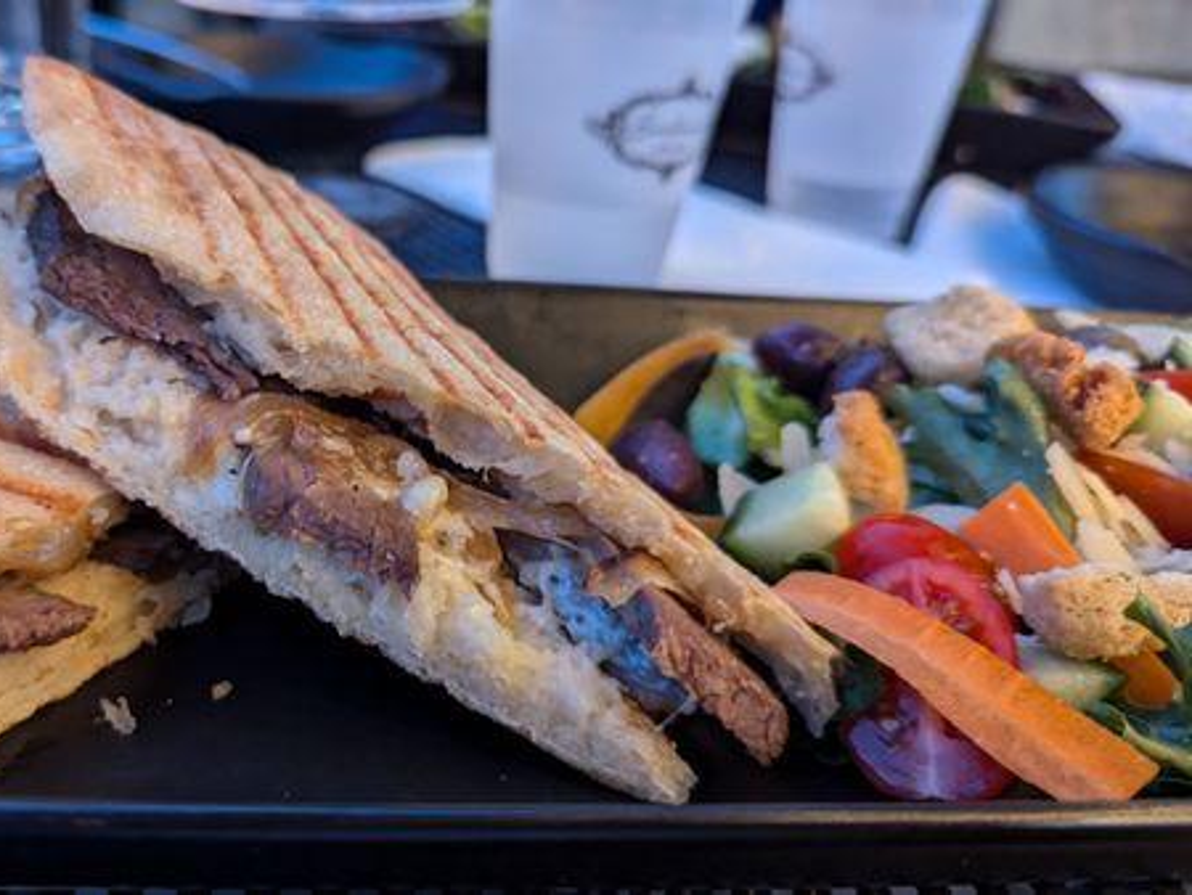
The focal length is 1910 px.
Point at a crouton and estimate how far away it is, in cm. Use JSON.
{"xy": [1076, 387], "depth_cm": 33.5}
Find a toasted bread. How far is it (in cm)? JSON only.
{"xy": [350, 337], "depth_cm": 28.7}
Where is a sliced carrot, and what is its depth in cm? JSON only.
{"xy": [976, 692], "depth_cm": 27.3}
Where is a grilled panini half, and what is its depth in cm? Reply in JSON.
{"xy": [364, 443], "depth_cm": 29.1}
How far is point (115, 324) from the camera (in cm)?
29.8
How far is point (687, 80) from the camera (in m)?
0.423
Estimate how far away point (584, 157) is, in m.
0.436
